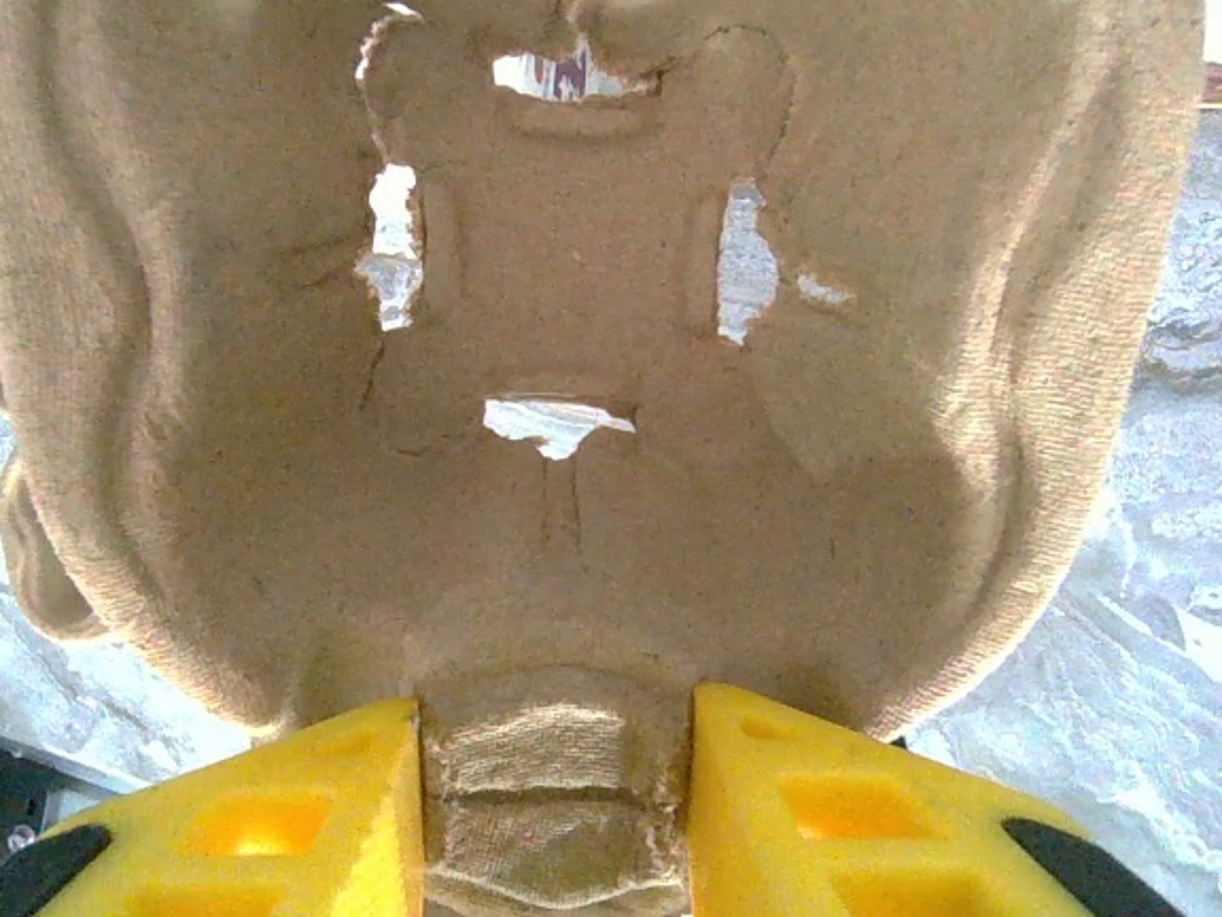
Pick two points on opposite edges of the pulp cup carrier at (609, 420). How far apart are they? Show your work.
Real span ~ 10.1 cm
Opposite edges: (9, 420), (1116, 420)
Span in pixels = 1116 - 9 = 1107 px
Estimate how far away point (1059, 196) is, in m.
0.070
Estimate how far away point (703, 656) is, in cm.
8.9
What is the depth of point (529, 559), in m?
0.098
